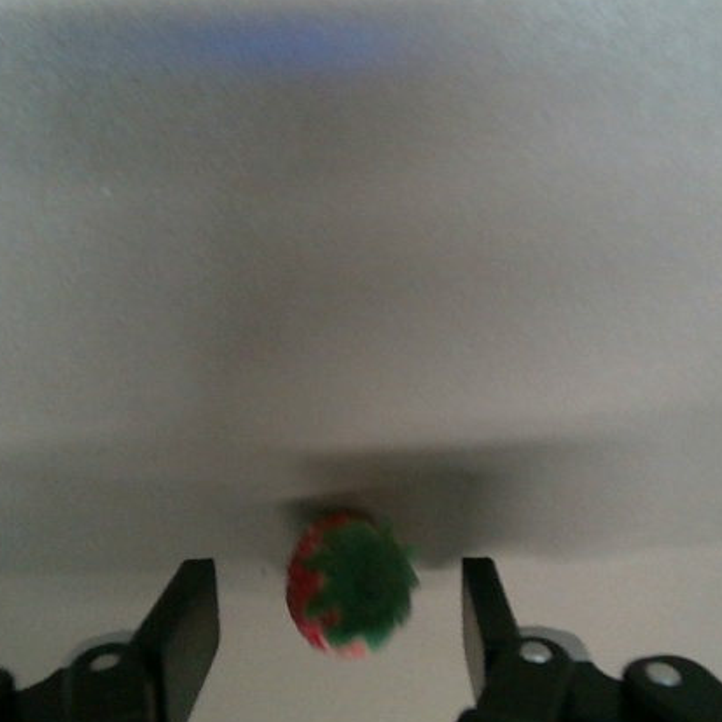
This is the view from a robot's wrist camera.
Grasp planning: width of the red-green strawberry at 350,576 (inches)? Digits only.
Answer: 1.1
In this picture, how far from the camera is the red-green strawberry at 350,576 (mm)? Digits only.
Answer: 154
